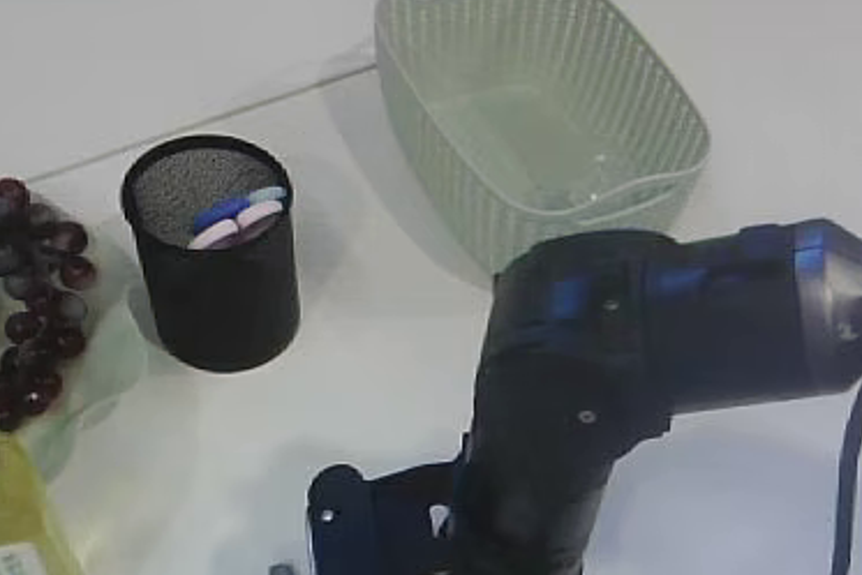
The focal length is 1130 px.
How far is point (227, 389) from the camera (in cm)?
63.9
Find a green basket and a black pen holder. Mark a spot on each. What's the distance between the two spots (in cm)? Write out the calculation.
Green basket: at (539, 107), depth ~ 79.7 cm
Black pen holder: at (213, 257), depth ~ 56.2 cm
Gap in the image plane ~ 21.0 cm
Depth gap = 79.7 - 56.2 = 23.5 cm
Straight-line distance = sqrt(gap in the image plane**2 + depth gap**2) = sqrt(21.0**2 + 23.5**2) = 31.5 cm
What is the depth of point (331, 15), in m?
0.82
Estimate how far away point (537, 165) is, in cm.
76.8
